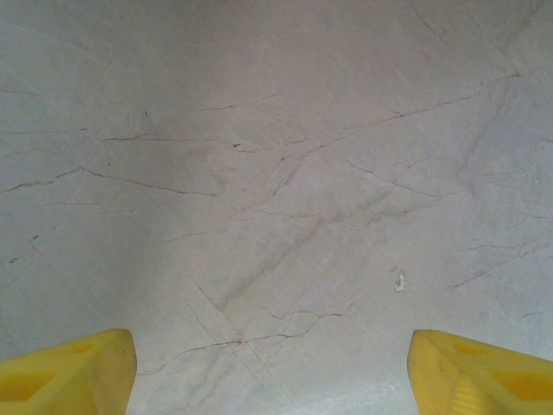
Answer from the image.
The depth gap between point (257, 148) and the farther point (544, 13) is 7.3 cm.
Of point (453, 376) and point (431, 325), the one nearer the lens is point (453, 376).
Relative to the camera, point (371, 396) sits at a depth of 18.2 cm.
